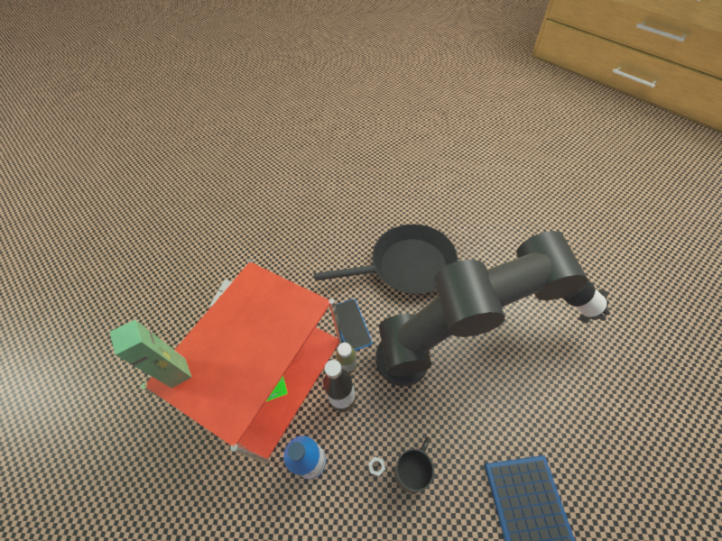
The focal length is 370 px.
Question: the depth at the box at 149,353, in millimetres?
Answer: 583 millimeters.

Question: farther from camera: the spot at 418,271 or the bottle at 338,387?
Answer: The spot at 418,271.

Question: Could you estimate how much farther the phone at 353,325 is from the camera than the mug at 414,469, in millimetres?
Answer: 185 millimeters.

Question: What's the depth of the spot at 553,259 in this frame, in millimetres?
Answer: 727 millimeters.

Question: If I'm looking through this camera, how far away is the spot at 219,288, in millimetres?
Answer: 1029 millimeters.

Question: distance from camera to the spot at 216,492, in millimetres?
Answer: 786 millimeters.

Question: Please determine whether the spot at 4,182 is closer to the camera than the spot at 532,459. (yes/no)
Answer: No.

